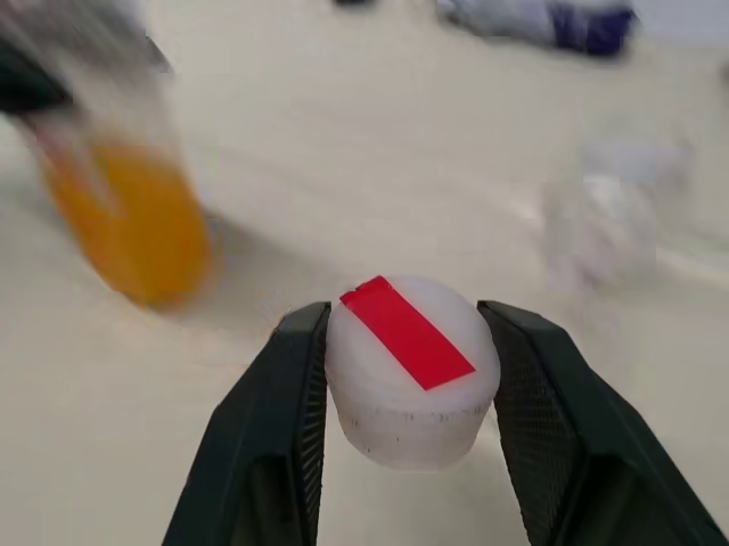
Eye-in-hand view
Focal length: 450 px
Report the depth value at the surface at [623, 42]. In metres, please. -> around 0.47 metres
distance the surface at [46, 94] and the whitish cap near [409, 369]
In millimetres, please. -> around 168 millimetres
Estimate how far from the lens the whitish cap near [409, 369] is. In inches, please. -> around 3 inches
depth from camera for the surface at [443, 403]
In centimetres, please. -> around 7 centimetres
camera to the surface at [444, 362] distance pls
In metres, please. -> around 0.08 metres
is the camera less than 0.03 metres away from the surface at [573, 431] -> no
